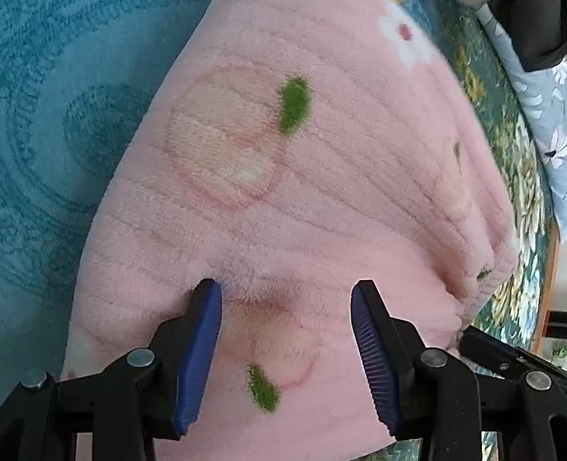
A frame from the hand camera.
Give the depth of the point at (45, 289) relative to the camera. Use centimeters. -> about 12.0 centimetres
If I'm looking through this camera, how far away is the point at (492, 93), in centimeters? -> about 43.9 centimetres
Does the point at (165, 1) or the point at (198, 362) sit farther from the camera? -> the point at (165, 1)
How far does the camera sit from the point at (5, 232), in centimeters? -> about 10.9 centimetres
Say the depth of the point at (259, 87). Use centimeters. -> about 11.5 centimetres
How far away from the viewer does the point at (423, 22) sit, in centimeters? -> about 29.7 centimetres
